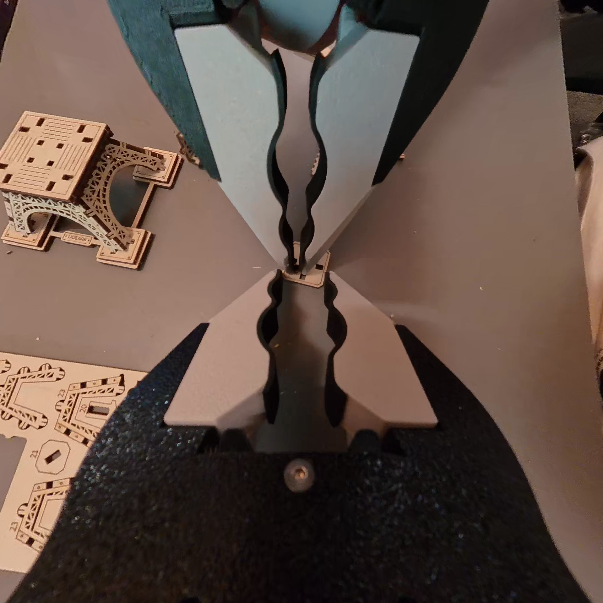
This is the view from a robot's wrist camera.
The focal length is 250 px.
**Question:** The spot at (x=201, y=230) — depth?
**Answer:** 16 centimetres or so.

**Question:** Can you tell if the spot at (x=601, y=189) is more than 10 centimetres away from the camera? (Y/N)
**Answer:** Y.

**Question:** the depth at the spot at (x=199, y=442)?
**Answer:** About 6 centimetres.

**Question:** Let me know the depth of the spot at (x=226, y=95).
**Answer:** The spot at (x=226, y=95) sits about 8 centimetres away.

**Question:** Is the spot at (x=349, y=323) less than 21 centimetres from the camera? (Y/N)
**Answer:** Y.

